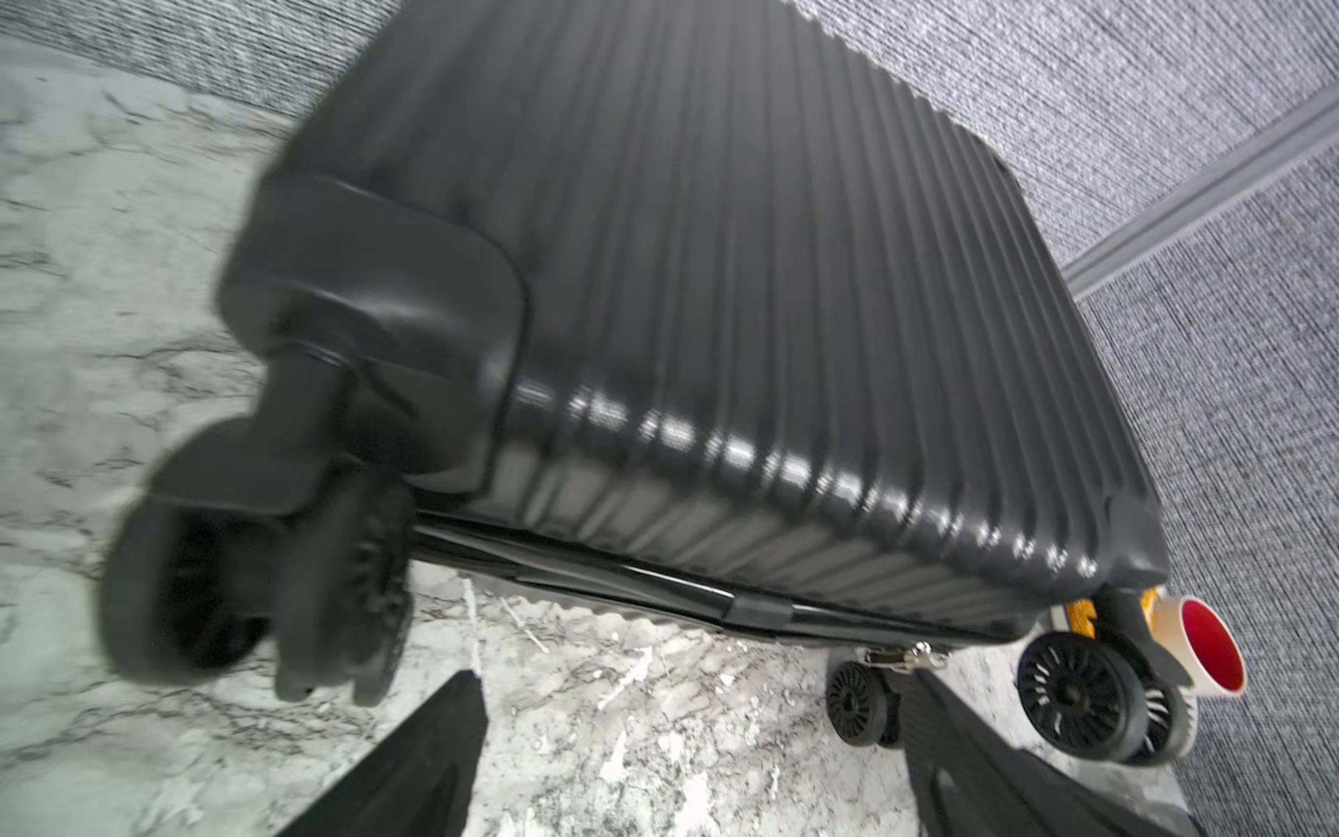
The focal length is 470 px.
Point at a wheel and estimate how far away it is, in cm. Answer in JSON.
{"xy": [1081, 690], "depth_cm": 21.3}
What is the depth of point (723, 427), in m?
0.14
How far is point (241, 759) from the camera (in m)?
0.22
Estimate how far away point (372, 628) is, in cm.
11.4
